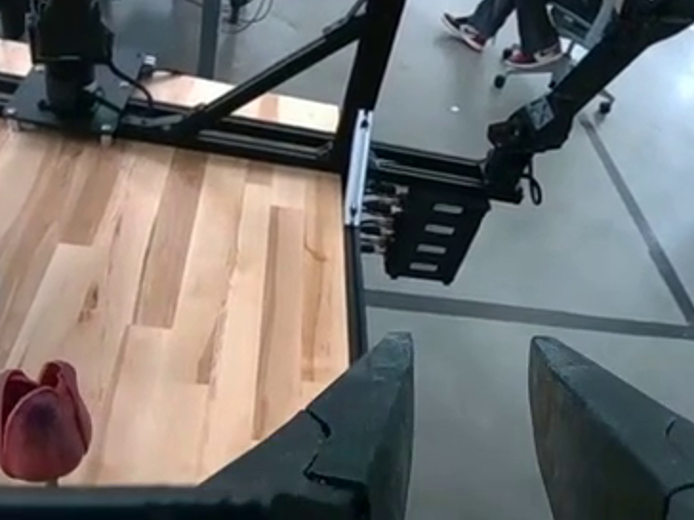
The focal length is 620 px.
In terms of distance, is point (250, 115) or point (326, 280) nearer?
point (326, 280)

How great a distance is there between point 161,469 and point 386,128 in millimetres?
2176

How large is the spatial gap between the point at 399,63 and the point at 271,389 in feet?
8.752

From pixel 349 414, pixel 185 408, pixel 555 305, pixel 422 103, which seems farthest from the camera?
pixel 422 103

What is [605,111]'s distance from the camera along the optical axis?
3.312 metres

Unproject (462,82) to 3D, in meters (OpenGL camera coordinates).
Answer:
(0.580, 0.888, -3.042)

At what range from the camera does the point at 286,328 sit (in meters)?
0.685

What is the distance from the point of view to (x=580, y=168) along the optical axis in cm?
281.2

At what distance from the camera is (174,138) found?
862 millimetres

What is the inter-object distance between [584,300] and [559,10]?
4.704ft

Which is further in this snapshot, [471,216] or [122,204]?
[471,216]

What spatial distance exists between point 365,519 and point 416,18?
3.704 meters

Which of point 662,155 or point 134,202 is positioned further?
point 662,155

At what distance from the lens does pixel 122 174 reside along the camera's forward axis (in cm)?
80.5

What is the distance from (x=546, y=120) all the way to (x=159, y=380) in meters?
0.578

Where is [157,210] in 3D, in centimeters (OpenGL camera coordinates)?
(-22.4, 5.9, -77.1)

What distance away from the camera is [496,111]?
2916mm

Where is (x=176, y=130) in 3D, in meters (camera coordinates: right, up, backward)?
(-0.225, 0.174, -0.858)

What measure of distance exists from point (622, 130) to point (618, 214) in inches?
32.45

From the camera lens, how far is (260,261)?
0.747m

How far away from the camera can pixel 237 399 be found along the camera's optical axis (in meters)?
0.611

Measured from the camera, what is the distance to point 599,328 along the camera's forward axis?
6.731ft

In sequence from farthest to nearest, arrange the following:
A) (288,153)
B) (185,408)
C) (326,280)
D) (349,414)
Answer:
(288,153) > (326,280) > (185,408) > (349,414)
